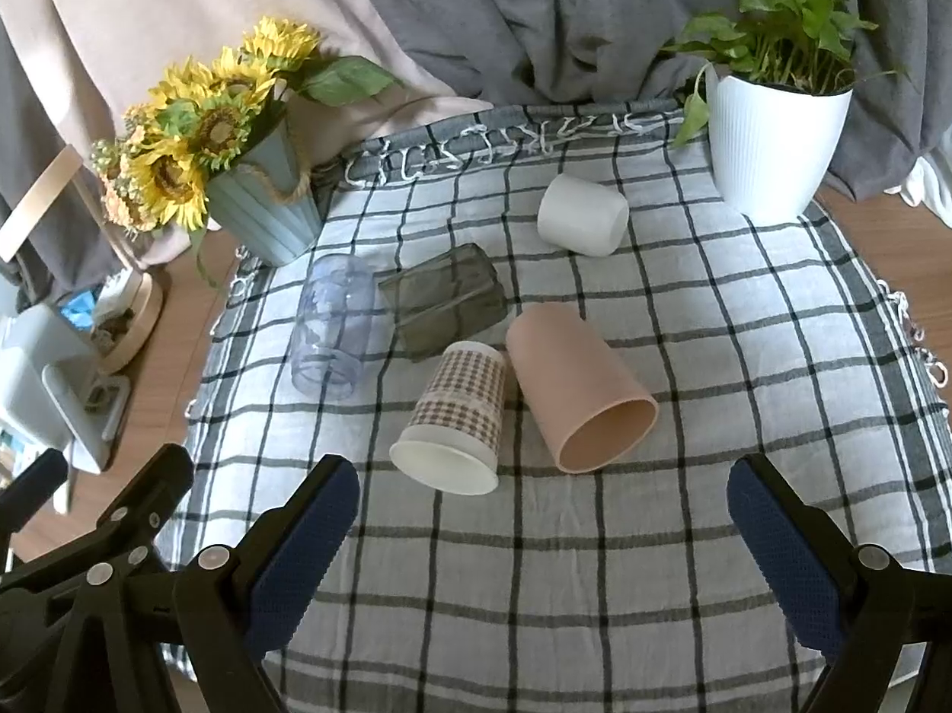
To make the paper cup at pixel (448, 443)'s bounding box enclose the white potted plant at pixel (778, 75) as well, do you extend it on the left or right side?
right

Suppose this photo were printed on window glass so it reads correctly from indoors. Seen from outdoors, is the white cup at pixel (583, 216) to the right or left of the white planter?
right

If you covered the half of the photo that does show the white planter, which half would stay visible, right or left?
left

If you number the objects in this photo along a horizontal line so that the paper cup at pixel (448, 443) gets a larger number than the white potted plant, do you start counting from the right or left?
right

